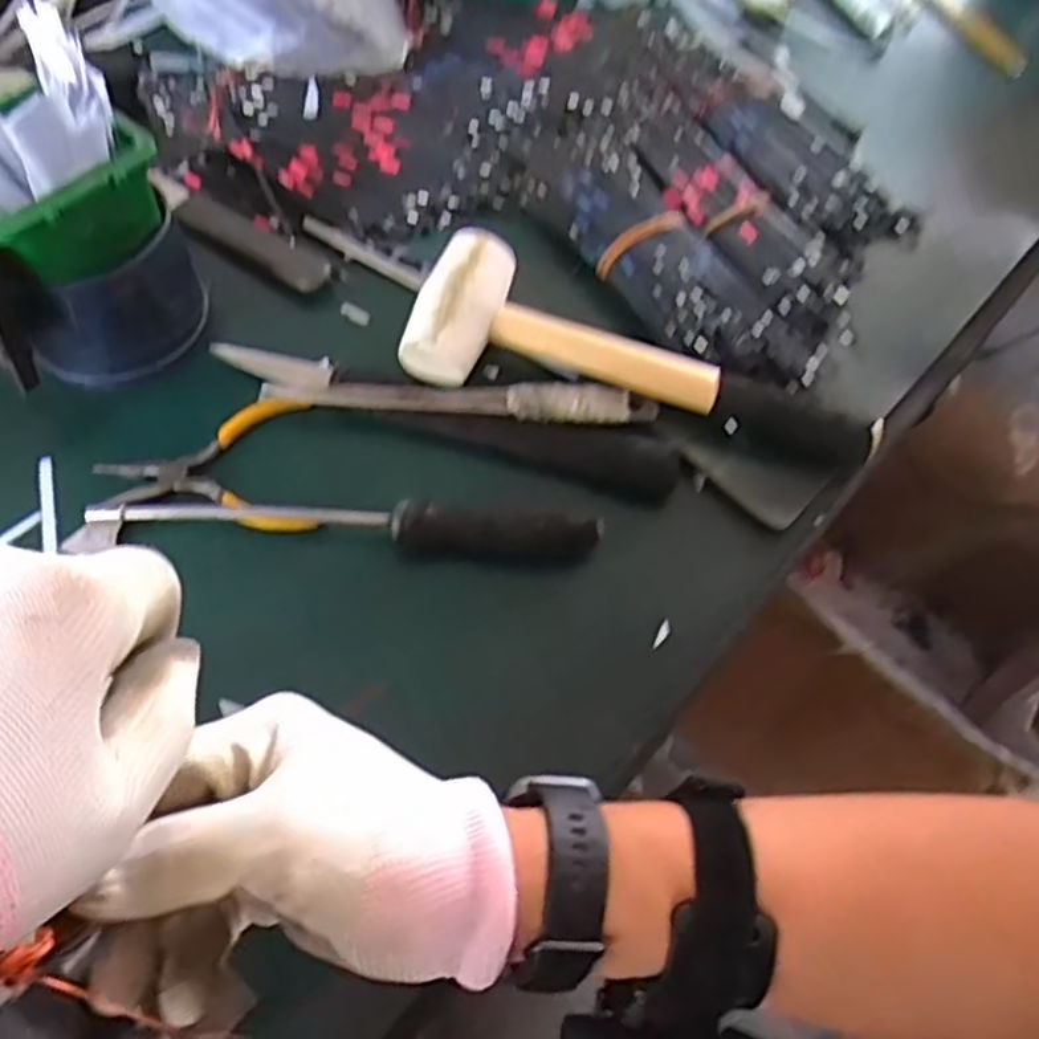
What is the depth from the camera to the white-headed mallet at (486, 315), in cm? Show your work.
Edge pixels: (439, 256), (865, 461)
Real size across the line of sight ~ 25.5 cm
Apparent size = sqrt((865 - 439)**2 + (461 - 256)**2) = 473 px
Focal length ~ 840 px
Distance from the camera = focal length * real size / apparent size = 840 * 25.5 / 473 = 45.3 cm
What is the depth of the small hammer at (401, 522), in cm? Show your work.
Edge pixels: (84, 516), (602, 536)
Real size across the line of sight ~ 25.6 cm
Apparent size = sqrt((602 - 84)**2 + (536 - 516)**2) = 518 px
Distance from the camera = focal length * real size / apparent size = 840 * 25.6 / 518 = 41.5 cm
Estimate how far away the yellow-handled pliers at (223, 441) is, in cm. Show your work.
Edge pixels: (94, 467), (317, 525)
Real size across the line of sight ~ 12.1 cm
Apparent size = sqrt((317 - 94)**2 + (525 - 467)**2) = 230 px
Distance from the camera = focal length * real size / apparent size = 840 * 12.1 / 230 = 44.2 cm
